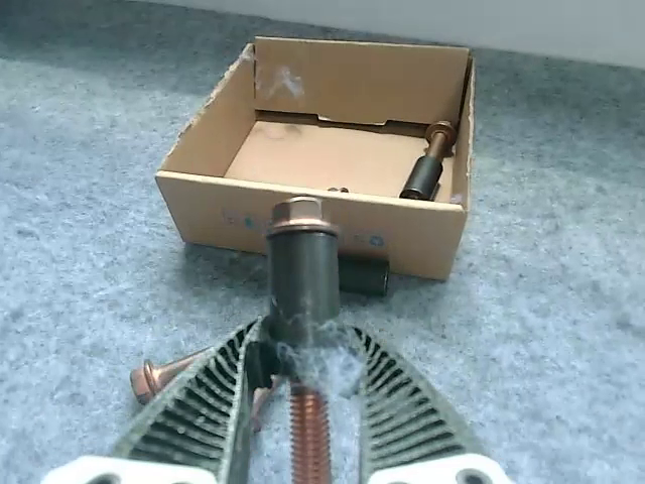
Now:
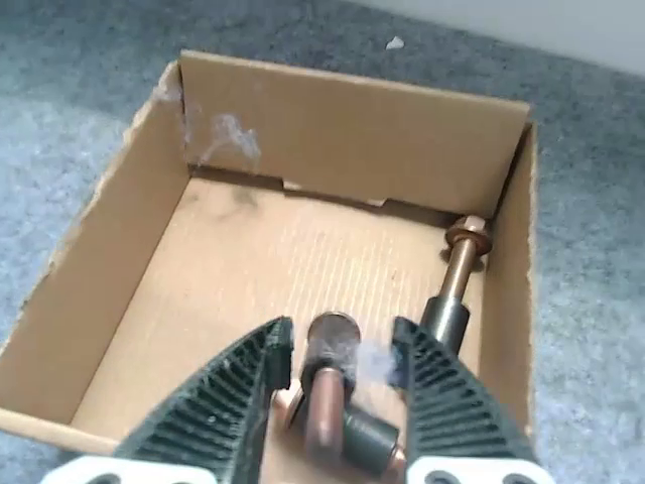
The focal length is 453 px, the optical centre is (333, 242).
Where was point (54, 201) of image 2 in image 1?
[167, 137]
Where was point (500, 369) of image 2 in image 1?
[458, 178]
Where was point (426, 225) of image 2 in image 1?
[414, 137]
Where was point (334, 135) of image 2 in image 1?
[350, 77]
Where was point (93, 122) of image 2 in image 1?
[188, 99]
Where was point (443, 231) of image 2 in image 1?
[425, 137]
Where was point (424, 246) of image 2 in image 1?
[412, 148]
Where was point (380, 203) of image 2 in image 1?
[382, 124]
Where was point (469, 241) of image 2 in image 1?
[441, 134]
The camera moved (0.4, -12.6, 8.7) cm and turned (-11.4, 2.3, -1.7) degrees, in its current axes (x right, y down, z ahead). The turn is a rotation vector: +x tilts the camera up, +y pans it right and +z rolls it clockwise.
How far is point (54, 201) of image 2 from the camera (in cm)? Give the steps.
Match in image 1: (167, 137)
Lens distortion: small
Without the rotation = (167, 137) rotated by (11.4, -2.3, 1.7) degrees = (138, 28)
Parallax in y = 28 - 201 = -173 px
Pixels from centre = 28 - 242 = -214 px
Depth = (focal length * move down - pixels from centre * move ahead) / parallax = (453 * (-12.6) - (-214) * 8.7) / (-173) = (-5707.8 - (-1861.8)) / (-173) = -3846 / (-173) = 22.2 cm
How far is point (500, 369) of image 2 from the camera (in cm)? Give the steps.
Match in image 1: (458, 178)
Lens distortion: small
Without the rotation = (458, 178) rotated by (11.4, -2.3, 1.7) degrees = (447, 87)
Parallax in y = 87 - 369 = -282 px
Pixels from centre = 87 - 242 = -155 px
Depth = (focal length * move down - pixels from centre * move ahead) / parallax = (453 * (-12.6) - (-155) * 8.7) / (-282) = (-5707.8 - (-1348.5)) / (-282) = -4359.3 / (-282) = 15.5 cm
